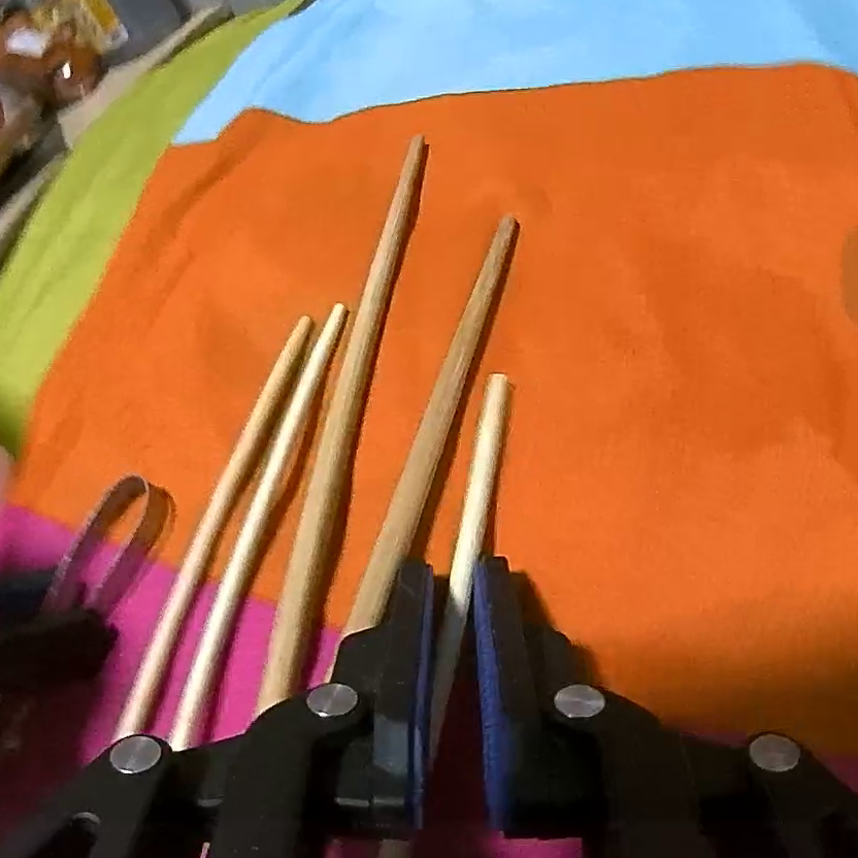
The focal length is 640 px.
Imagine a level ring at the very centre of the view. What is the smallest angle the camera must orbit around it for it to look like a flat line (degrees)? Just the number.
51

